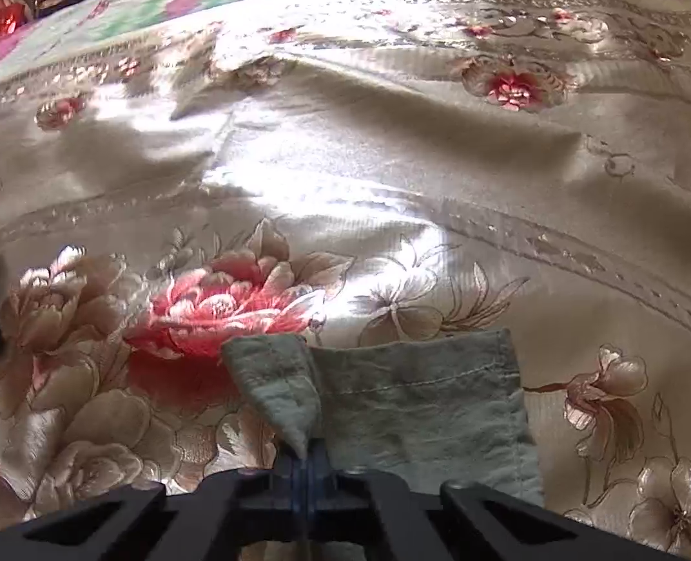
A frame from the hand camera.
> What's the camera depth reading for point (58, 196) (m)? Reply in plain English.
The depth is 0.321 m.
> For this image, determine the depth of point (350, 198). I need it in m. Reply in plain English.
Roughly 0.262 m from the viewpoint.
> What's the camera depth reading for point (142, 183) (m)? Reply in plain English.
Around 0.305 m.
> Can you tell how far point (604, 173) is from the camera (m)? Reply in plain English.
About 0.251 m from the camera.
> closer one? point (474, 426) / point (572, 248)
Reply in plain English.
Point (474, 426), by the look of it.
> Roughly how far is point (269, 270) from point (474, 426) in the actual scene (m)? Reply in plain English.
Around 0.132 m, point to point.
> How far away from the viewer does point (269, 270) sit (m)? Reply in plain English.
0.236 m or so.
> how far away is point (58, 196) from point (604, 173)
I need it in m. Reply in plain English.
It's about 0.378 m.
